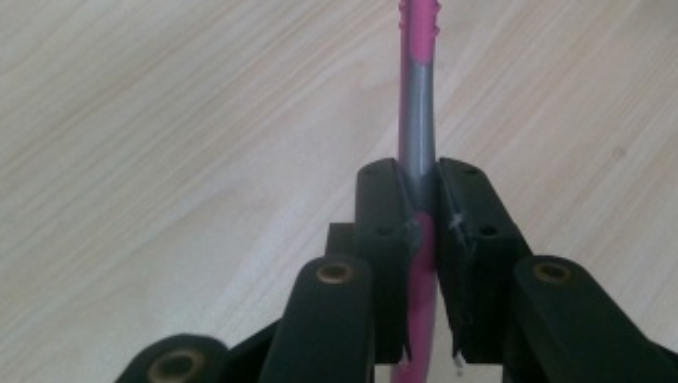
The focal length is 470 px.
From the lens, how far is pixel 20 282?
183 mm

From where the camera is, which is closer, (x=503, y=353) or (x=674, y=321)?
(x=503, y=353)

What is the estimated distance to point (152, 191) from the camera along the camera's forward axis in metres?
0.192

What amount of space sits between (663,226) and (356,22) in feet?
0.519

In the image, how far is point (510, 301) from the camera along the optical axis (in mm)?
72

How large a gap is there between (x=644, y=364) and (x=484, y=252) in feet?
0.088

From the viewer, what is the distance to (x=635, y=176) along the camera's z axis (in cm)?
19.0

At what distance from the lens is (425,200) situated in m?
0.089

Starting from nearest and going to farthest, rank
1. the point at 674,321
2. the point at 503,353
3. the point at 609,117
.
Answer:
the point at 503,353 → the point at 674,321 → the point at 609,117

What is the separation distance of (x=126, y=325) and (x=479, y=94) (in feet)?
0.550

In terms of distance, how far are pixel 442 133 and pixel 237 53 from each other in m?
0.096

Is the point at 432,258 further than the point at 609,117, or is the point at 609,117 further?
the point at 609,117

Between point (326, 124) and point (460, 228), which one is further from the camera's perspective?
point (326, 124)

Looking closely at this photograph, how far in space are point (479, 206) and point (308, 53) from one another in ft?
0.480

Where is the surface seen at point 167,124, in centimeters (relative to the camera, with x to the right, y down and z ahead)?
(-7.1, -2.8, 19.9)

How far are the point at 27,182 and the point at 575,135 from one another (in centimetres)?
22.5

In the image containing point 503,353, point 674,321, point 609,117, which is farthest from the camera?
point 609,117

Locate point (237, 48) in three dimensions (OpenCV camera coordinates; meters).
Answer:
(-0.045, -0.063, 0.208)

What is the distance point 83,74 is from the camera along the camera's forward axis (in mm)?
205

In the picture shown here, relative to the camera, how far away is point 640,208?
18.7cm

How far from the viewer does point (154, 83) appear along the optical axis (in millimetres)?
204

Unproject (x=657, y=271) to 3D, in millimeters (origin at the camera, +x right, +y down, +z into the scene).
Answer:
(127, 32, 180)

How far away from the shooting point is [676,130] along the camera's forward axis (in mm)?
196
